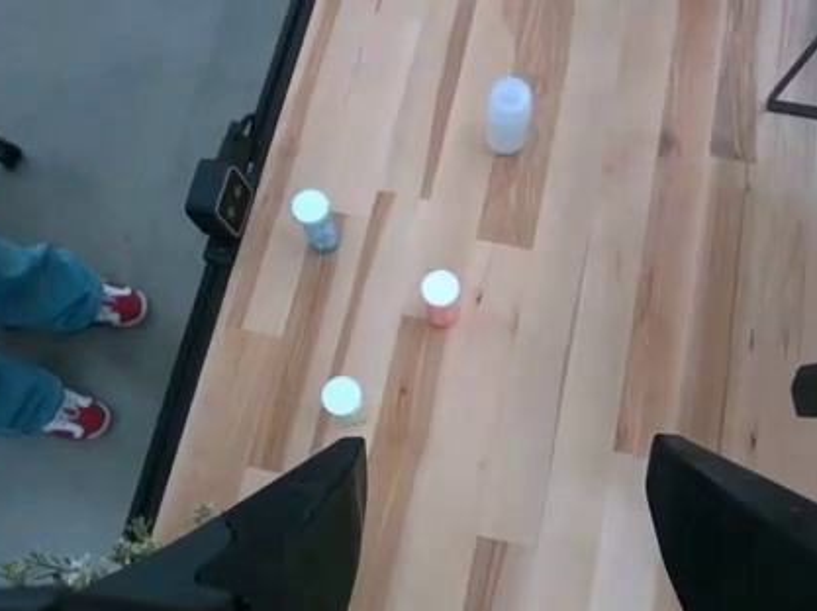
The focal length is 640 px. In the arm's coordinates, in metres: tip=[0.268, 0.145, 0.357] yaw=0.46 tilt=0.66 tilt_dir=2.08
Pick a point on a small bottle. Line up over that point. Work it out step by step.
Small bottle: at (512, 91)
Where the gripper would land: (483, 532)
Gap right in the image ≈ 0.025 m
Gap up in the image ≈ 0.320 m
Image right, in the arm's axes = (cos(yaw), sin(yaw)) = (cos(0.46), sin(0.46)) = (0.896, 0.444)
Image up, in the arm's axes = (-sin(yaw), cos(yaw)) = (-0.444, 0.896)
Move = gap right * image right + gap up * image up = 0.025 * (0.896, 0.444) + 0.320 * (-0.444, 0.896) = (-0.120, 0.298) m
Target = tip + move = (0.268, 0.145) + (-0.120, 0.298) = (0.148, 0.443) m
Distance to move = sqrt((-0.120)^2 + 0.298^2) = 0.321 m
Already lined up (within 0.02 m)? 0.321 >= 0.02, so no
